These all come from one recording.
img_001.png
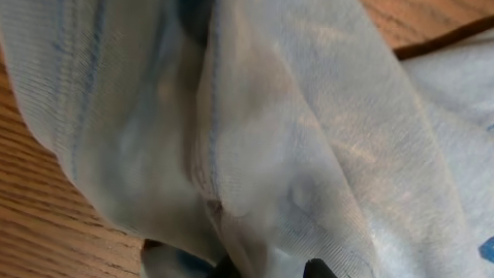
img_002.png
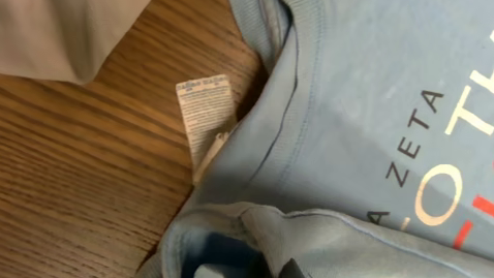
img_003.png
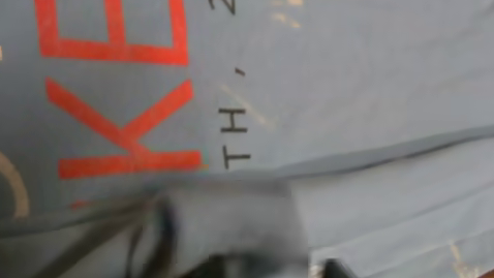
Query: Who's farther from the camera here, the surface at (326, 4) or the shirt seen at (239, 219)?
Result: the surface at (326, 4)
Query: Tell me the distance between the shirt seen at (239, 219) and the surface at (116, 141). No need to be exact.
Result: 64 millimetres
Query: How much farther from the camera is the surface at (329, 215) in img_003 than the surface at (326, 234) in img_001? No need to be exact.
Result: 84 millimetres
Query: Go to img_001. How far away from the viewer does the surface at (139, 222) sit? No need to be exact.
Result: 116 millimetres
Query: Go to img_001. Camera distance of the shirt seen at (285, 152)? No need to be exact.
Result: 102 millimetres
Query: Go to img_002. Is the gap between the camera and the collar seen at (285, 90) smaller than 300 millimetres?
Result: yep
